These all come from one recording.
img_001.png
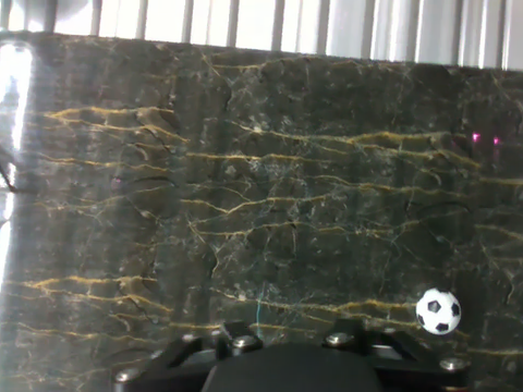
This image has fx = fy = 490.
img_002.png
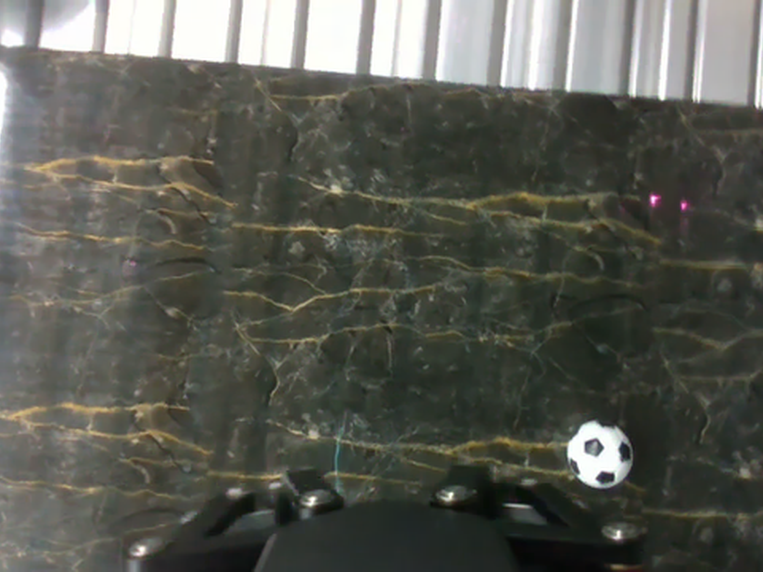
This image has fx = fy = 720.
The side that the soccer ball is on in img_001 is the right.
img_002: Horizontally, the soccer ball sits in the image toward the right.
